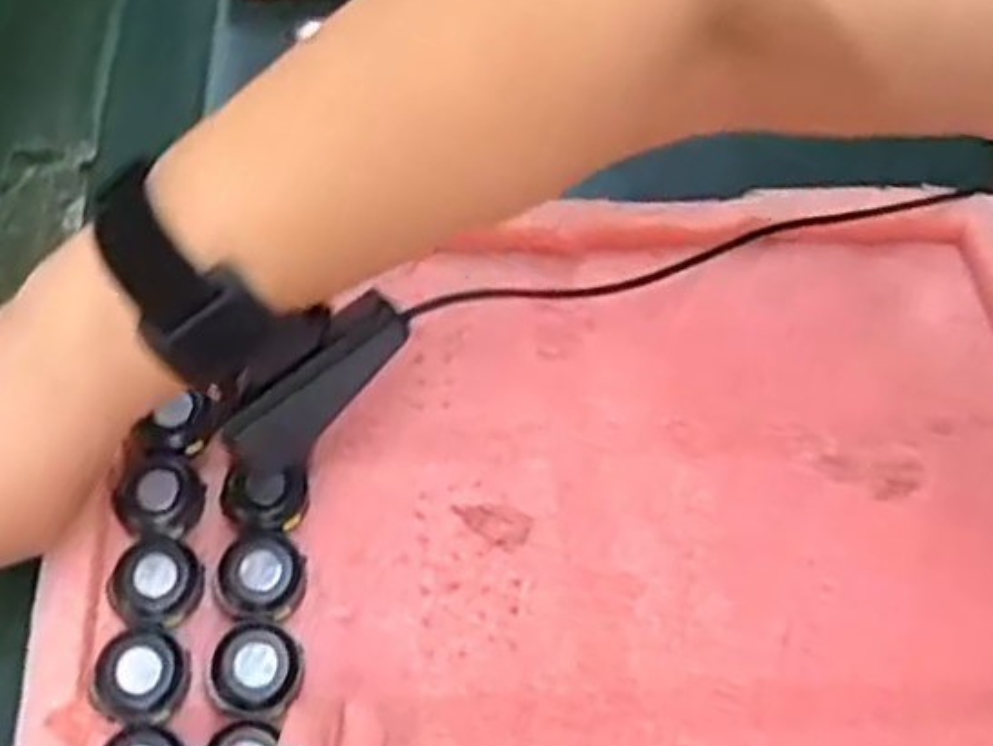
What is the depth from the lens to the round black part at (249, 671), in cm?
35.5
